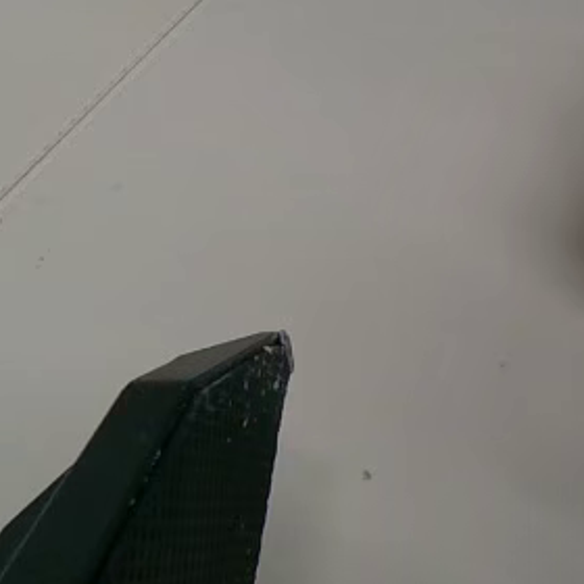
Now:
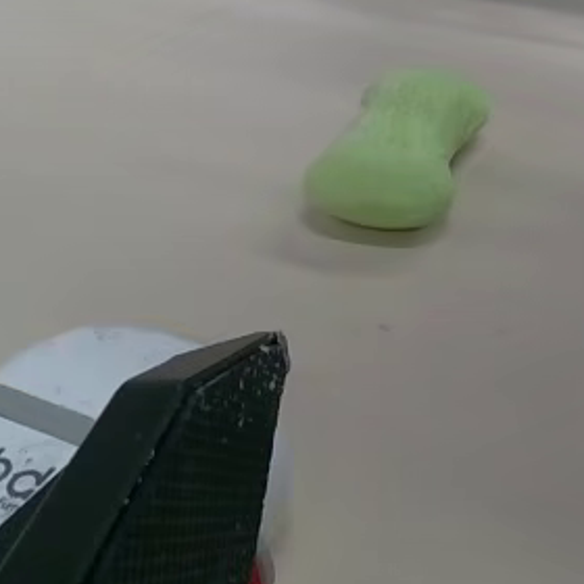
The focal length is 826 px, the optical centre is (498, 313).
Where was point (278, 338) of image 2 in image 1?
on the gripper
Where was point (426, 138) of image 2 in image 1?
out of view
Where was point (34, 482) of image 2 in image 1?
out of view
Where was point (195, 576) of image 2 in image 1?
on the gripper
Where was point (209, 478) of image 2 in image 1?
on the gripper
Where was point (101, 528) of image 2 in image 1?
on the gripper
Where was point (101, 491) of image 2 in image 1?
on the gripper
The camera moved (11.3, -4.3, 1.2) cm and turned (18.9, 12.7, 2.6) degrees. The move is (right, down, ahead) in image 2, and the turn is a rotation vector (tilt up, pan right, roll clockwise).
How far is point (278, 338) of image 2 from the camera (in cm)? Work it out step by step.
Same point in image 1: it moves with the camera, so can't triangulate
Depth by eye: about 10.2 cm
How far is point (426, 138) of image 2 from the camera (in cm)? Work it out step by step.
Same point in image 1: out of view, so can't triangulate
Depth by eye: about 28.8 cm
